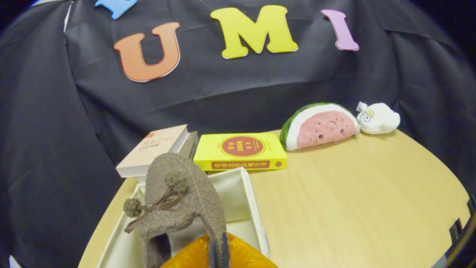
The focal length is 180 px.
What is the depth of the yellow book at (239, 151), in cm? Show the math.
Actual size ≈ 26.1 cm
Edges: (195, 152), (284, 151)
Size in the image = sqrt((284 - 195)^2 + (152 - 151)^2) = 89 px
Depth = focal length * actual size / size in the image = 180 * 26.1 / 89 = 52.8 cm
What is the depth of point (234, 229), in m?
0.316
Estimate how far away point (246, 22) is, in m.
0.580
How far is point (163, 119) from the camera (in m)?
0.817
